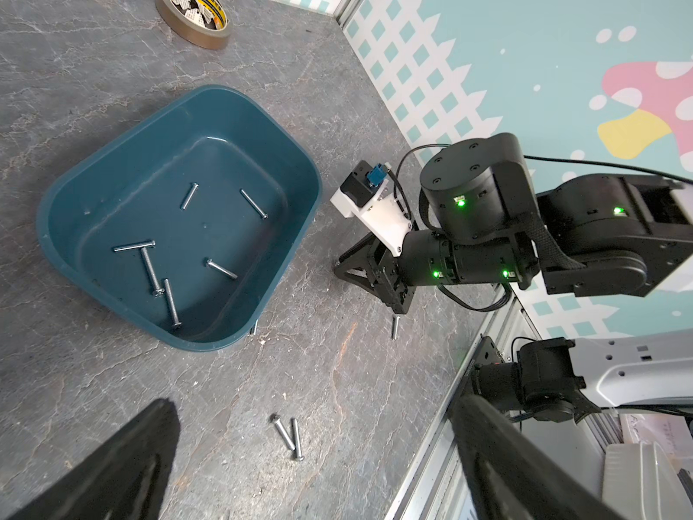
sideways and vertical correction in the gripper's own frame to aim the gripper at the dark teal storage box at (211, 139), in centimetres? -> Left by 11.9 cm, up by 4.4 cm
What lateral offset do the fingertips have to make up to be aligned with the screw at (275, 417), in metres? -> Left by 0.035 m
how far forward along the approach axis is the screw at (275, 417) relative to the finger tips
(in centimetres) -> 12.0 cm
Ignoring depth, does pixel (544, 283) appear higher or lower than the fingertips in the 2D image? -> Higher
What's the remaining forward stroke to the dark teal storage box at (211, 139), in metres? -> 0.304 m
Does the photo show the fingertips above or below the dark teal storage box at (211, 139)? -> Below
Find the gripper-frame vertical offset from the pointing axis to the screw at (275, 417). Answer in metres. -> Down by 0.172 m
